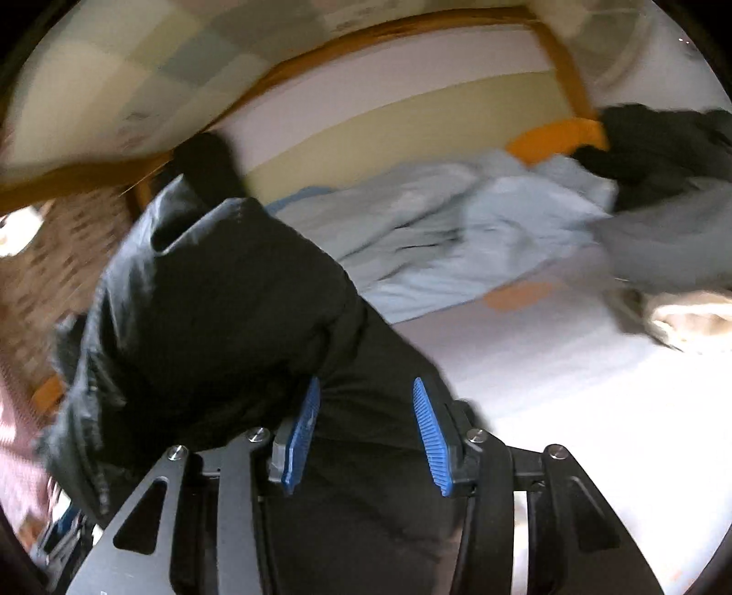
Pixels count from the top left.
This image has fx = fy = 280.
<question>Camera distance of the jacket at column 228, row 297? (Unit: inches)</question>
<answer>3.5</answer>
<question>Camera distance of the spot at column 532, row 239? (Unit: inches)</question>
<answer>20.2</answer>
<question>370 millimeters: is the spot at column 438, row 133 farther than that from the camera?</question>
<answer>yes</answer>
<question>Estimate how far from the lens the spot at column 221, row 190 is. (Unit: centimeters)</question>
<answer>98.3</answer>
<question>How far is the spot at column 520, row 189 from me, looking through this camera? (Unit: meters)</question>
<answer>0.529</answer>
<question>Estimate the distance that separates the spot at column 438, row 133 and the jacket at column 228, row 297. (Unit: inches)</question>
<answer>43.0</answer>
